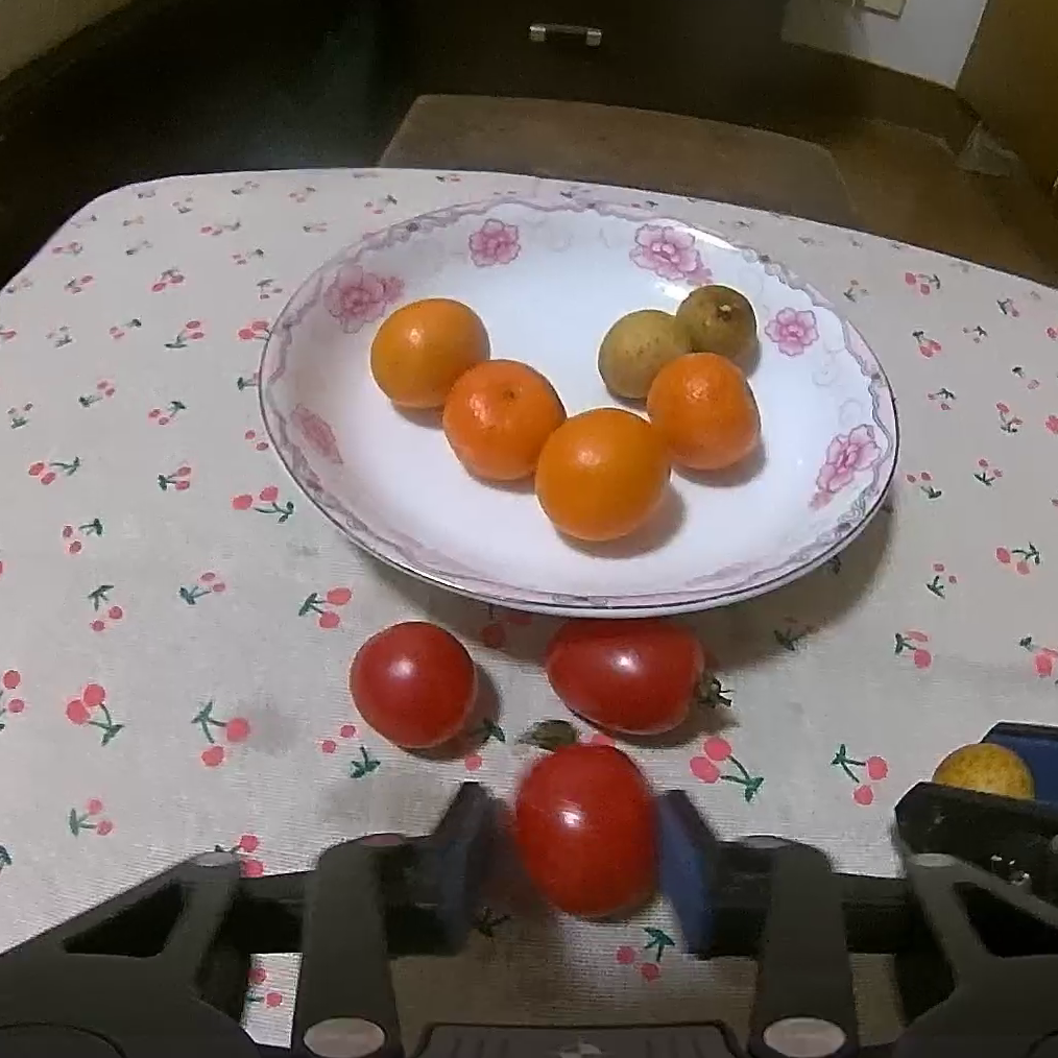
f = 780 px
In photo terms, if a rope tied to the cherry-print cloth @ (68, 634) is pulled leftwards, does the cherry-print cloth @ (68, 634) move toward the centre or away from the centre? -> away from the centre
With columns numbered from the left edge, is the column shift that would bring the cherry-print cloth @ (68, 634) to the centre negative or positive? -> positive
